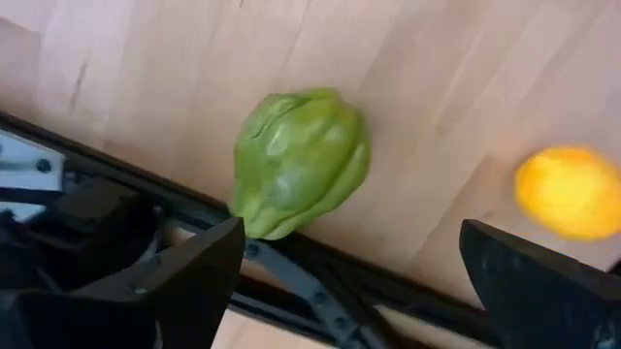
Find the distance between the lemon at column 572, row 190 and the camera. Roughly 17.4 cm from the viewpoint.
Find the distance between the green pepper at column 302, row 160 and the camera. Roughly 15.8 cm from the viewpoint.
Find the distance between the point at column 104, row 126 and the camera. Roughly 20.7 cm from the viewpoint.
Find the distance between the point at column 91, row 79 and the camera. Roughly 19.5 cm from the viewpoint.
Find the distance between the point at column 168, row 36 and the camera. Roughly 18.5 cm from the viewpoint.
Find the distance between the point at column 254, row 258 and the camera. Roughly 20.6 cm from the viewpoint.
